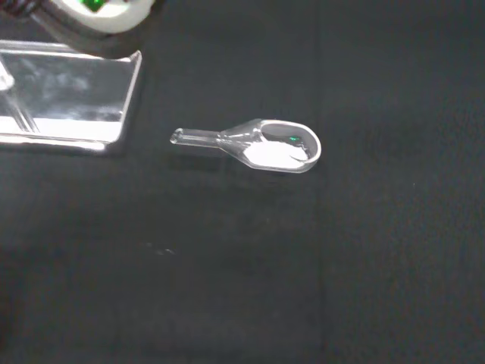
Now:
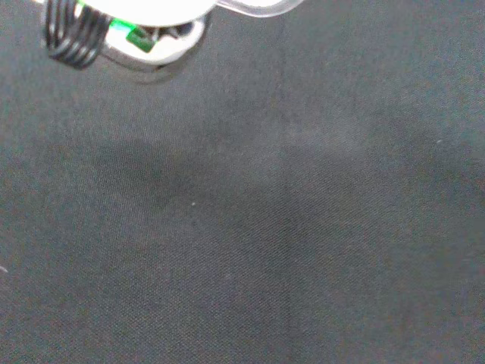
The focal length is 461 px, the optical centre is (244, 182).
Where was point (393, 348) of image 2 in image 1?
[383, 298]
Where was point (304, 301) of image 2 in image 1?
[332, 271]
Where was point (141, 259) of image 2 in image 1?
[241, 247]
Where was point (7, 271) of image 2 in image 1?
[172, 252]
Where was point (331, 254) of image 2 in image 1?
[348, 246]
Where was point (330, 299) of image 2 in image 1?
[347, 271]
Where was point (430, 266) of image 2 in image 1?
[407, 254]
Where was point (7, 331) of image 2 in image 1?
[174, 282]
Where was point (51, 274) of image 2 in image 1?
[195, 254]
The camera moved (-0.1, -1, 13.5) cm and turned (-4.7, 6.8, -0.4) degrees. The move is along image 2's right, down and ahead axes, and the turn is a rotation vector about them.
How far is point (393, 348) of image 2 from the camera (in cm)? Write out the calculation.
Match in image 1: (383, 298)
Lens distortion: small
Corrected for the turn = (383, 298) rotated by (4.7, -6.8, 0.4) degrees = (323, 257)
Disparity in y = 257 - 348 = -91 px
Pixels from centre = 257 - 182 = 75 px
Depth = (focal length * move down - pixels from centre * move ahead) / disparity = (461 * (-1) - 75 * 13.5) / (-91) = (-461 - 1012.5) / (-91) = -1473.5 / (-91) = 16.2 cm
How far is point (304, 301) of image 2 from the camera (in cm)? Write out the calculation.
Match in image 1: (332, 271)
Lens distortion: small
Corrected for the turn = (332, 271) rotated by (4.7, -6.8, 0.4) degrees = (275, 232)
Disparity in y = 232 - 301 = -69 px
Pixels from centre = 232 - 182 = 50 px
Depth = (focal length * move down - pixels from centre * move ahead) / disparity = (461 * (-1) - 50 * 13.5) / (-69) = (-461 - 675) / (-69) = -1136 / (-69) = 16.5 cm
